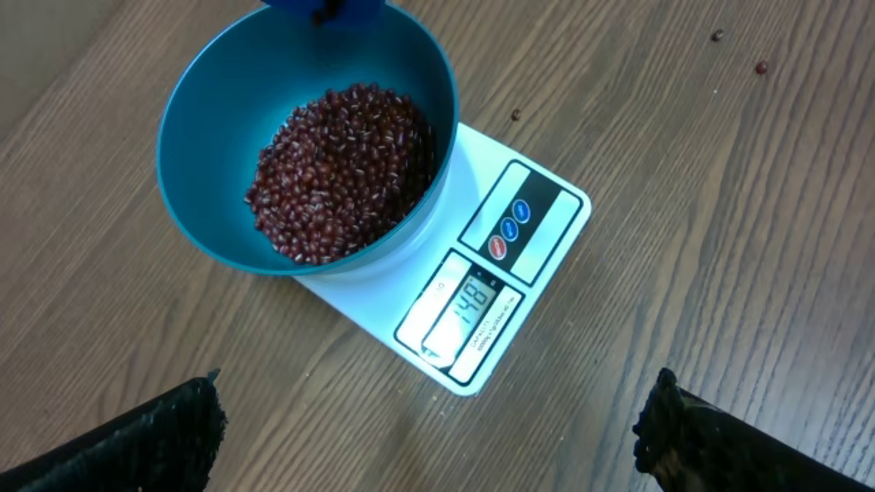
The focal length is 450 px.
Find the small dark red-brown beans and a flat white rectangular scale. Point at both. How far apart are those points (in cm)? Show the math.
Small dark red-brown beans: pixel (341, 166), depth ≈ 27.0 cm
Flat white rectangular scale: pixel (539, 226), depth ≈ 28.4 cm
Offset across the image ≈ 12.9 cm
Depth offset = 28.4 - 27.0 = 1.4 cm
Distance = √(offset across the image² + depth offset²) = √(12.9² + 1.4²) = 13.0 cm
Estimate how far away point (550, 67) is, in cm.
33.5
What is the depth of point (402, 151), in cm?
27.0
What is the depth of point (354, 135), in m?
0.27
